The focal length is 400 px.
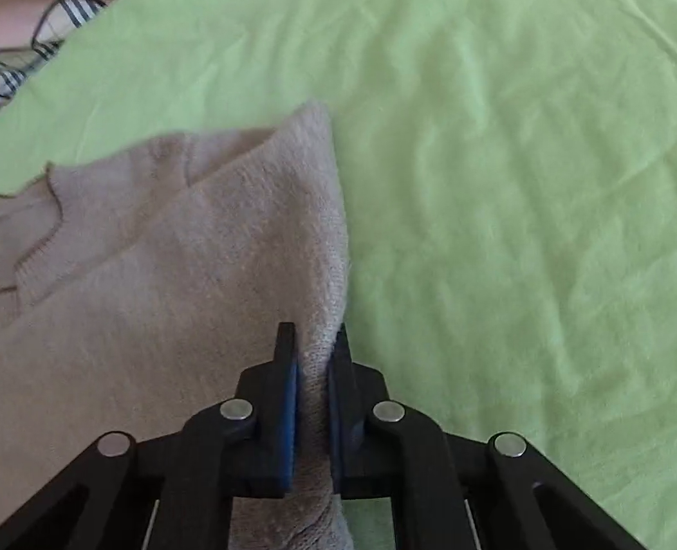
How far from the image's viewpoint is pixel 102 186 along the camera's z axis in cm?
19.9

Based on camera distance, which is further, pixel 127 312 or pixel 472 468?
pixel 127 312

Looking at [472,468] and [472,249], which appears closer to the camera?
[472,468]

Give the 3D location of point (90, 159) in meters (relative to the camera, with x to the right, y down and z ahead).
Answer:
(-0.167, -0.074, 0.220)

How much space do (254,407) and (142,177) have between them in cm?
16.4

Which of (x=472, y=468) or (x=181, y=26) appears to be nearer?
(x=472, y=468)

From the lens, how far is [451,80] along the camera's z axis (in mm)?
149

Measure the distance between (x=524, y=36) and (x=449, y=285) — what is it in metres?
0.120

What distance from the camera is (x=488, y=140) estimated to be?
13.5cm

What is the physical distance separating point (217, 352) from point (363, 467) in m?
0.088

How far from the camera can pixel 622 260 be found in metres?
0.101

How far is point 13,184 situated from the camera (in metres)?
0.250

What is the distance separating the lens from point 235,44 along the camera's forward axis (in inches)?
8.17

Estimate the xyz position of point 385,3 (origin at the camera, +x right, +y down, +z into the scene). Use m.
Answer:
(0.028, -0.143, 0.174)

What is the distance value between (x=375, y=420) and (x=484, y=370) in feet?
0.151

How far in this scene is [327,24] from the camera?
7.31 inches

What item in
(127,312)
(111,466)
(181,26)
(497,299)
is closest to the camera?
(111,466)

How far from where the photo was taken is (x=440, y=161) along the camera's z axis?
0.141 metres

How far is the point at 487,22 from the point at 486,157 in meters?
0.078

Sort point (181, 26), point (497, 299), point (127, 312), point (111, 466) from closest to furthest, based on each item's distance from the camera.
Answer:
point (111, 466) < point (497, 299) < point (127, 312) < point (181, 26)

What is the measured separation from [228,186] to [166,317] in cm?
6.3

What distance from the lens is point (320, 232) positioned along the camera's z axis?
13.4cm

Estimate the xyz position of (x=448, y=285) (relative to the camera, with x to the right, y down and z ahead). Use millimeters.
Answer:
(36, 4, 124)
